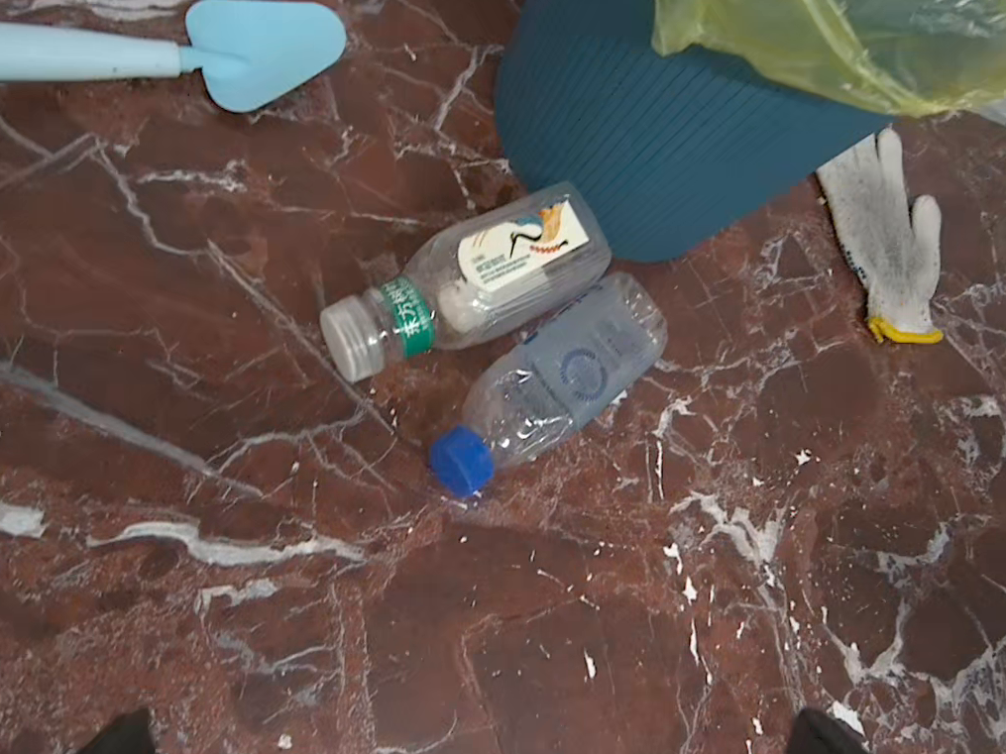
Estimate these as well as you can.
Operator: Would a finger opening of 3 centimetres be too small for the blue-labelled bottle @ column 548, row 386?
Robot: Yes
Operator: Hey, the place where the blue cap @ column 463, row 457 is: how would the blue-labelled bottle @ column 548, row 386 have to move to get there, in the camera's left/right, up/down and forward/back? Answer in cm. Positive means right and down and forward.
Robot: -4.5, 3.3, -1.8
